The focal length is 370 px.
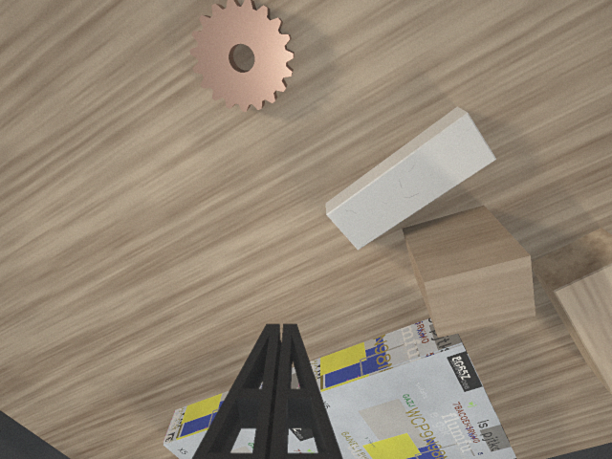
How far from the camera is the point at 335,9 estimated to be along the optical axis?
0.541 ft

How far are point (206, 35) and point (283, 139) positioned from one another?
0.06 meters

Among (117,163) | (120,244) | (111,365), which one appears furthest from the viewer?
(111,365)

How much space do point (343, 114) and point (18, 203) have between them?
19.5 centimetres

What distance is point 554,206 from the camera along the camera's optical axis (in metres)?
0.21

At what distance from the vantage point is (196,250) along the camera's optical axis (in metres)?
0.23

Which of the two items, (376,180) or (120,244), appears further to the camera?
(120,244)

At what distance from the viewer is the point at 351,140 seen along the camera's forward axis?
192 millimetres

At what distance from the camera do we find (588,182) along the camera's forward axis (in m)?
0.20

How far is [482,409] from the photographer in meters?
0.25

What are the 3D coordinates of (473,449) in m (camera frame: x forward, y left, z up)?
(0.269, -0.122, -0.160)

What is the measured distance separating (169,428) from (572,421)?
1.043ft

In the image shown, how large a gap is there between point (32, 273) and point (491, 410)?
0.32 meters

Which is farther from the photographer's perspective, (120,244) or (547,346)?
(547,346)

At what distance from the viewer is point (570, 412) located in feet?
0.95

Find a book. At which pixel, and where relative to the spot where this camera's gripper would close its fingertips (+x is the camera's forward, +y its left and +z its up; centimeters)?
(382, 404), offset (12.8, -5.9, -8.2)

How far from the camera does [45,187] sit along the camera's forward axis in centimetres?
21.2

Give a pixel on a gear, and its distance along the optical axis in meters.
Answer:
[223, 48], 0.164 meters

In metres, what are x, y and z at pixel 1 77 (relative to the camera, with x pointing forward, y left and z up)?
(0.184, 0.152, 0.075)

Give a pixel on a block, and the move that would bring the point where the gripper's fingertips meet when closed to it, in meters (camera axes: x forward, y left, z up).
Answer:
(410, 178), offset (0.065, -0.060, 0.060)
